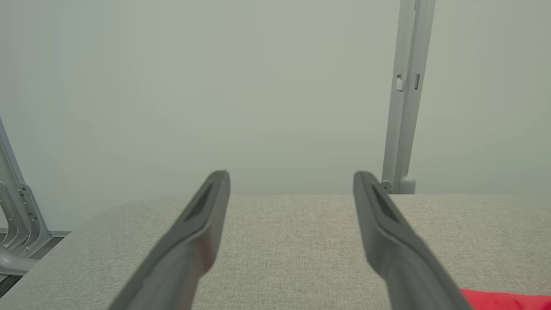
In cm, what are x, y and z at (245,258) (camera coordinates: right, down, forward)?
(-3.3, 11.6, 34.8)

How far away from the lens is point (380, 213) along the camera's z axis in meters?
0.087

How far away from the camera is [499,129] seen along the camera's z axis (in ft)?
2.358

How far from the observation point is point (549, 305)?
0.721ft

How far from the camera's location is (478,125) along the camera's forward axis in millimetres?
720

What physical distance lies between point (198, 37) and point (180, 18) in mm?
50

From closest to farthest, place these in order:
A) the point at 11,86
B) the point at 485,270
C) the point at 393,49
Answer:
the point at 485,270
the point at 393,49
the point at 11,86

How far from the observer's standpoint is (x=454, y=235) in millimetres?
365

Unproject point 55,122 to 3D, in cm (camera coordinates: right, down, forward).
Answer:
(-54.3, -8.0, 77.0)

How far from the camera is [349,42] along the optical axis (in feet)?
2.163

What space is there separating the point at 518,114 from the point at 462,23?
0.857ft

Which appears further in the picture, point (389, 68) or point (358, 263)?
point (389, 68)

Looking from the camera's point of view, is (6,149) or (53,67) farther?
(6,149)

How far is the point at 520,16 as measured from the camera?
2.043 ft

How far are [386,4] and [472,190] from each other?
514mm

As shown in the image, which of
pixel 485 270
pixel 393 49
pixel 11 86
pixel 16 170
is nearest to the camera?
pixel 485 270

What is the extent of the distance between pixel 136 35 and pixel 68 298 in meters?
0.551

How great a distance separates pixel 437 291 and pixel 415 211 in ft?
1.310

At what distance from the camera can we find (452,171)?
773mm

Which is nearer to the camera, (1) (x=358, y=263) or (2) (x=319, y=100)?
(1) (x=358, y=263)

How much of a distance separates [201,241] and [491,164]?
2.885ft

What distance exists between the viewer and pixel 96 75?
717 mm

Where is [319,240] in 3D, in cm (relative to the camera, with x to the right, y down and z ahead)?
(5.4, 10.2, 36.9)
